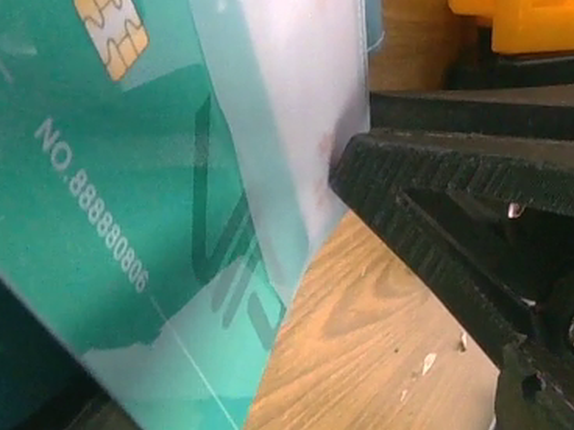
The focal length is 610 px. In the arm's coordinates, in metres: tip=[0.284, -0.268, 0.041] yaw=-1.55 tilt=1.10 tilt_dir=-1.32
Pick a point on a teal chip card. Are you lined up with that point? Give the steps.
Teal chip card: at (60, 125)
Where the gripper would land if lowered vertically: (229, 353)
Gap right in the picture ≈ -0.030 m
Gap up in the picture ≈ 0.044 m
Picture right, in the arm's axes = (cos(yaw), sin(yaw)) = (cos(-1.55), sin(-1.55)) = (0.021, -1.000)
Picture up, in the arm's axes = (-sin(yaw), cos(yaw)) = (1.000, 0.021)
Move = gap right × picture right + gap up × picture up = -0.030 × (0.021, -1.000) + 0.044 × (1.000, 0.021) = (0.043, 0.031) m
Target = tip + move = (0.284, -0.268) + (0.043, 0.031) = (0.327, -0.237) m
Length of the move = √(0.043² + 0.031²) = 0.053 m
Lined up (within 0.02 m)? 0.053 ≥ 0.02, so no
